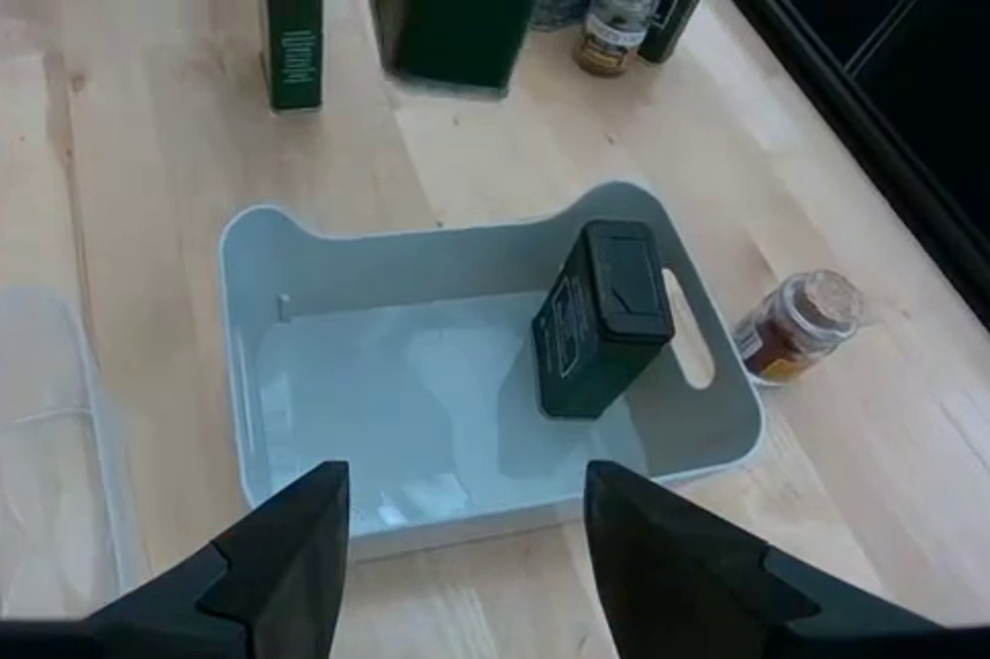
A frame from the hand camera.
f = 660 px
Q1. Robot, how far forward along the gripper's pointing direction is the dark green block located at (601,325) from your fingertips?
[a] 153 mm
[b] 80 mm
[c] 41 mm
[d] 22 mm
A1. a

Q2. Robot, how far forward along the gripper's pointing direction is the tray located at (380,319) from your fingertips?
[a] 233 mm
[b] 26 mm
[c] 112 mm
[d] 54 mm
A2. a

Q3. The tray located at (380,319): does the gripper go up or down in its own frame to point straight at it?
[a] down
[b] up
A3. a

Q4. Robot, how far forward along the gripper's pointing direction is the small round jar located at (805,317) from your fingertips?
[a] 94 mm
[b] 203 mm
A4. b

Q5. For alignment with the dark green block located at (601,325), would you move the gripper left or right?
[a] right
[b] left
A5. a

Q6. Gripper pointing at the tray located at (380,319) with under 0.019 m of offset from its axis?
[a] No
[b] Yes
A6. a

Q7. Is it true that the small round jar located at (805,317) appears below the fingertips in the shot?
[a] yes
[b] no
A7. b

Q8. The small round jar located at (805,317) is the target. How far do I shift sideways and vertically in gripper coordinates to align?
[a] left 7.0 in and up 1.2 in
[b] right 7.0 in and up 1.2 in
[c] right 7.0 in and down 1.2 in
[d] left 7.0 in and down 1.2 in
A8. c

